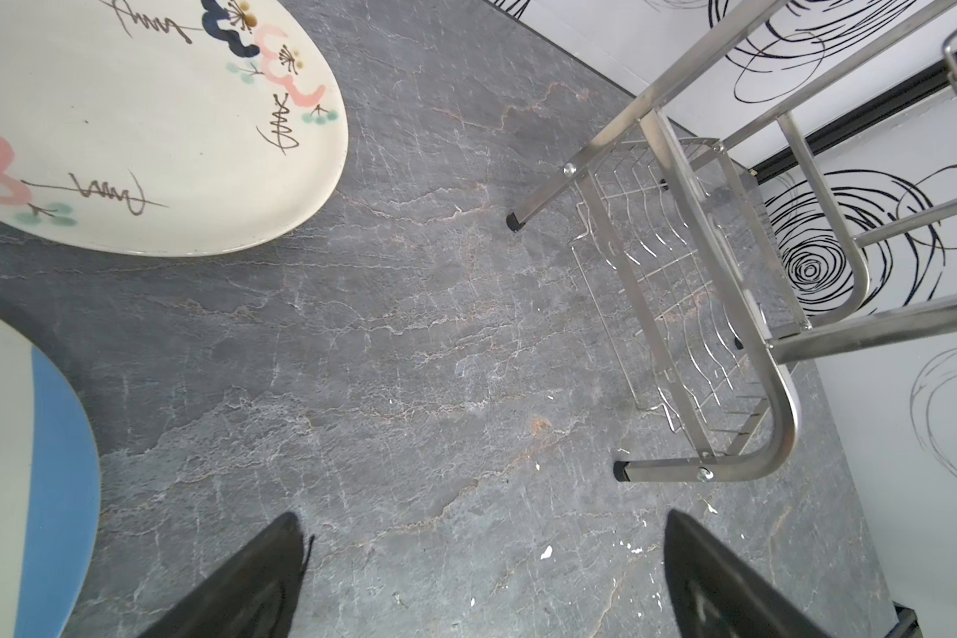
What move in the plane normal to the approach direction makes the tool tip face the plate at (x=141, y=119) head-on?
[a] right by 18.6 centimetres and up by 7.9 centimetres
[b] left by 18.6 centimetres and down by 7.9 centimetres
[c] left by 18.6 centimetres and up by 7.9 centimetres
[d] right by 18.6 centimetres and down by 7.9 centimetres
Answer: [c] left by 18.6 centimetres and up by 7.9 centimetres
How much approach distance remains between the fingertips and the plate at (x=141, y=119)?
[a] 10.2 centimetres
[b] 5.9 centimetres
[c] 17.5 centimetres
[d] 29.9 centimetres
Answer: [c] 17.5 centimetres
